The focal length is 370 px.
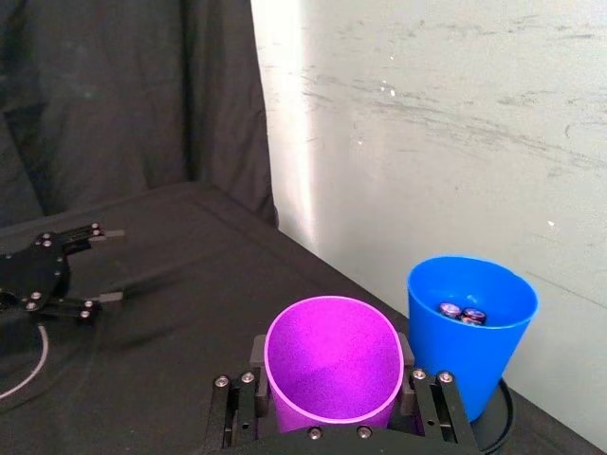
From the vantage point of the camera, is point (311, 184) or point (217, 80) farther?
point (311, 184)

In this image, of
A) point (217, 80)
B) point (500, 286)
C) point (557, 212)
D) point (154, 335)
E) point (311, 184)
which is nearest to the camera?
point (500, 286)

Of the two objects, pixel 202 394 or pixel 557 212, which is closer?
pixel 202 394

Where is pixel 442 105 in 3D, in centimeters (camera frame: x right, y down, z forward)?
(23.0, -20.2, 61.2)

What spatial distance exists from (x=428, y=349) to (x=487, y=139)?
472 mm

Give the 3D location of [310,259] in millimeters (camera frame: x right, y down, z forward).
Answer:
(11, 46, 545)

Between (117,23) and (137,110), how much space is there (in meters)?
0.153

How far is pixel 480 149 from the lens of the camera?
578 mm

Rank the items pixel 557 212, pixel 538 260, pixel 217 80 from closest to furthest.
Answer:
pixel 557 212, pixel 538 260, pixel 217 80

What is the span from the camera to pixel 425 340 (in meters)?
0.193

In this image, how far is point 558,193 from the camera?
503 mm

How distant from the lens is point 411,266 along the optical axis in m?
0.795

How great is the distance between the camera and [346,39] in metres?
0.747

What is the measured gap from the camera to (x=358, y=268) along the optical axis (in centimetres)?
96.3

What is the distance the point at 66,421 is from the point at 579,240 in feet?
2.057

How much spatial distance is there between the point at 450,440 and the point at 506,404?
0.430 feet

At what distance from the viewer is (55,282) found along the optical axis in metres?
0.329

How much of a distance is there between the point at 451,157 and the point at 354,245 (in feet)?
1.258

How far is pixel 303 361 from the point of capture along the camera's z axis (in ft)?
0.553

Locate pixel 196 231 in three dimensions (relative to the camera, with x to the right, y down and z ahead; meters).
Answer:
(-0.179, 0.006, 0.632)

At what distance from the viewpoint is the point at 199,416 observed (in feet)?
1.083

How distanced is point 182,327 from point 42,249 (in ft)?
0.541

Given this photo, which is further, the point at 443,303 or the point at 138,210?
the point at 138,210
